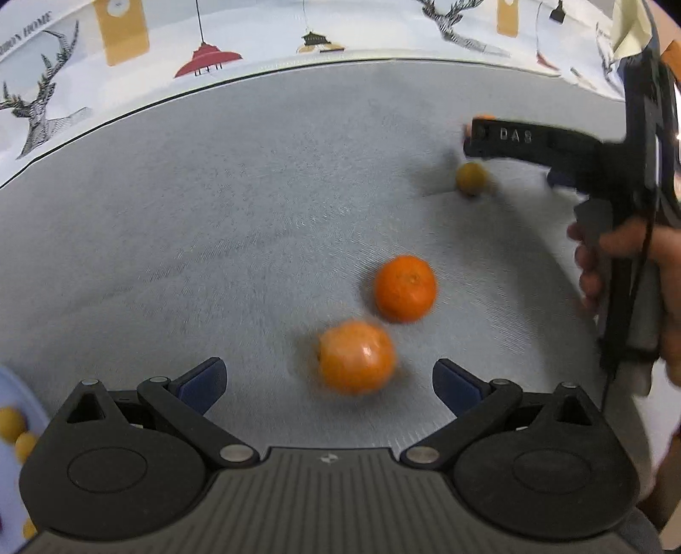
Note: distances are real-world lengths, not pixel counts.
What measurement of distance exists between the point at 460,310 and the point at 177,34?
43.0 centimetres

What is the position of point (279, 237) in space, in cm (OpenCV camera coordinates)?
(-3.3, -2.9, 19.3)

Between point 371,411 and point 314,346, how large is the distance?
0.151ft

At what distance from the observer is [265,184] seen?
8.27 inches

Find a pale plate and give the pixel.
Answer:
[13, 383]

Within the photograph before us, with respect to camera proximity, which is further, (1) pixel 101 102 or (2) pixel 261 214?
(1) pixel 101 102

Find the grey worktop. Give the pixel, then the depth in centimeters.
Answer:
[213,213], 19.8 centimeters

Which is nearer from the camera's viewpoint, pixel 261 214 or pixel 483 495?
pixel 483 495

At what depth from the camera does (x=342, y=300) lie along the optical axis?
0.179 m

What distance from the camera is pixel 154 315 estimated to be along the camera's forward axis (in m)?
0.166

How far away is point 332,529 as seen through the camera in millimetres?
39

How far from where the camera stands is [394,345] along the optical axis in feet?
0.555

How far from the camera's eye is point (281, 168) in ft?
0.712

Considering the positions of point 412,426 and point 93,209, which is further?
point 93,209

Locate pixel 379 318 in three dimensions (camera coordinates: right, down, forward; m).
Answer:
(0.027, 0.019, 0.176)

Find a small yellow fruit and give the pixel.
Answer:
(470, 177)

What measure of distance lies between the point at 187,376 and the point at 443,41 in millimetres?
510

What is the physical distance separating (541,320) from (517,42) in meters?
0.566

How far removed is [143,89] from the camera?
0.868 feet

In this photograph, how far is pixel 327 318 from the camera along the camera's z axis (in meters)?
0.173
